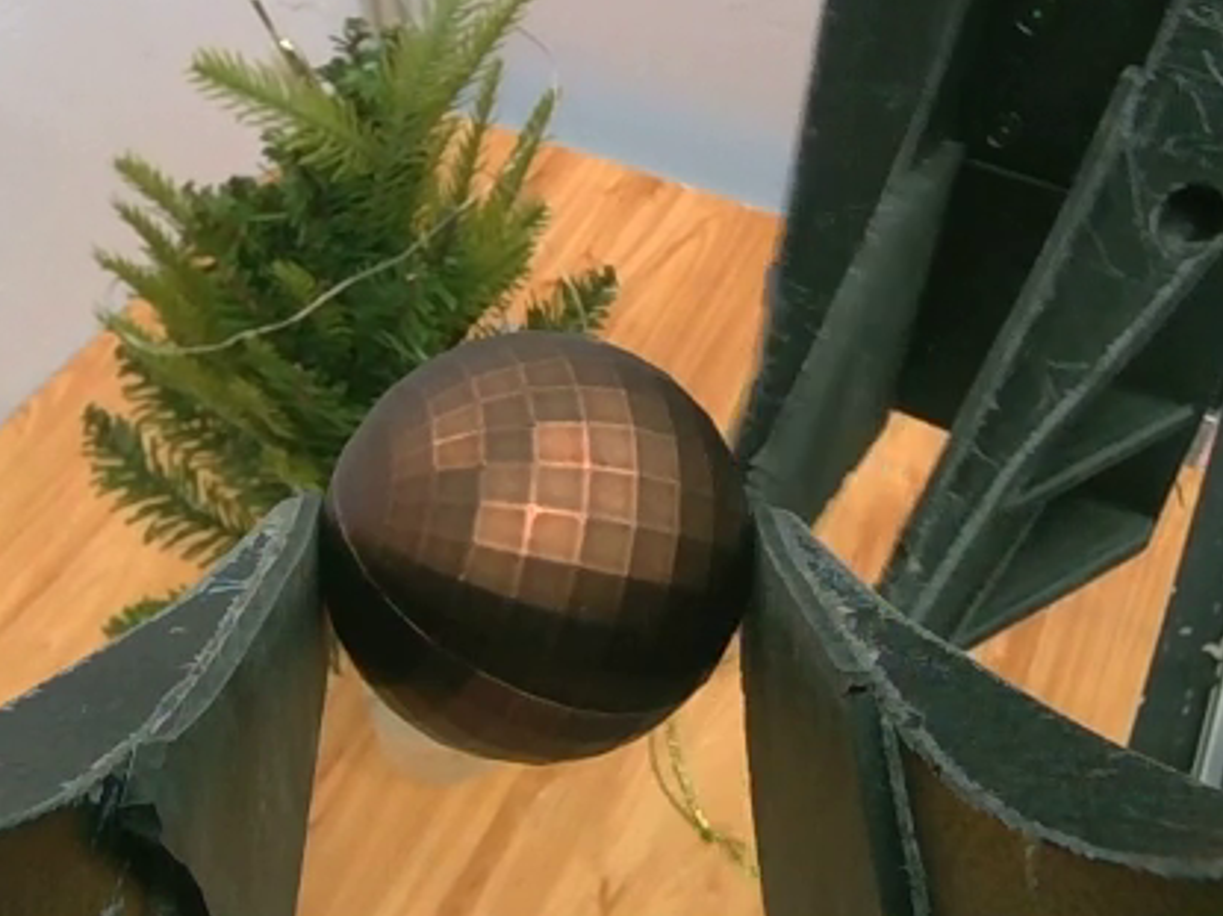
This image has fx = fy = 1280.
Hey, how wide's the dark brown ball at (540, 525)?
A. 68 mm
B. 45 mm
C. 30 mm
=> B. 45 mm
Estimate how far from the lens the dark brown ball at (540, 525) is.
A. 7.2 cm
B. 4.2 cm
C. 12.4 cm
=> C. 12.4 cm
